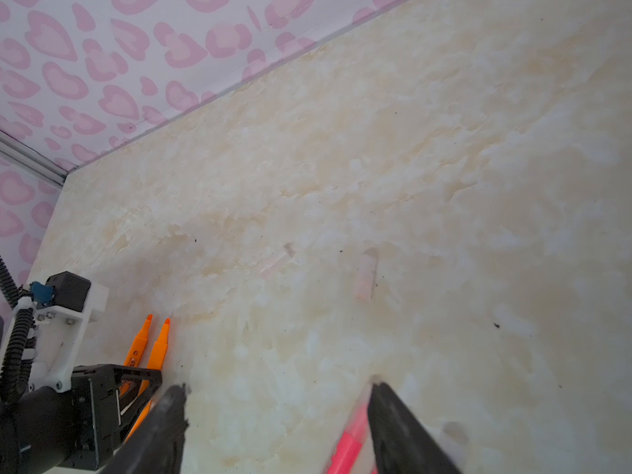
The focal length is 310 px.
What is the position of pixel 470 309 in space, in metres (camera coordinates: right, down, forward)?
(0.113, 0.050, 0.251)

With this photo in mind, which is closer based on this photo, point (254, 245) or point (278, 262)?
point (278, 262)

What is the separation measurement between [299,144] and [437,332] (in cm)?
24.8

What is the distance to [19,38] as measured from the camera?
0.42 m

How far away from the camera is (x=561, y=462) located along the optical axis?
20.5 centimetres

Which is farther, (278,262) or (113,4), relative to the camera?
(113,4)

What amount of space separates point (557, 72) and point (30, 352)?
1.590ft

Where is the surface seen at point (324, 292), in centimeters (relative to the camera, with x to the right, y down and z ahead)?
(0.6, 4.9, 29.7)

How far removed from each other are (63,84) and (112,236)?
0.28m

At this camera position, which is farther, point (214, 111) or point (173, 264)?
point (214, 111)

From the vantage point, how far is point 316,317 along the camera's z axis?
0.954 feet

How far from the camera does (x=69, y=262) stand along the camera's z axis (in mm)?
489

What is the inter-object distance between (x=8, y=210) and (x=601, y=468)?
3.009 ft

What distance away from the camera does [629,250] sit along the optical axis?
0.763 feet

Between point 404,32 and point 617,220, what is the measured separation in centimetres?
28.6

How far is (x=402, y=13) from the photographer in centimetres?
40.4

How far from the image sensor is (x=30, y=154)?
0.61m

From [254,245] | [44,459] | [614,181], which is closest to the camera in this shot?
[44,459]

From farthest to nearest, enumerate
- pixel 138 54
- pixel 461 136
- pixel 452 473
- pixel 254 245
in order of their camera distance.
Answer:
pixel 138 54
pixel 254 245
pixel 461 136
pixel 452 473

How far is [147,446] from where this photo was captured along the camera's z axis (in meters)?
0.07

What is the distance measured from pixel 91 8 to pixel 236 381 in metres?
0.52

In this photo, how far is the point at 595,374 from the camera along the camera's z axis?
0.704 ft

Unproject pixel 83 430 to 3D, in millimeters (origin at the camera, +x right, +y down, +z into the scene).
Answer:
(-184, 143, 225)
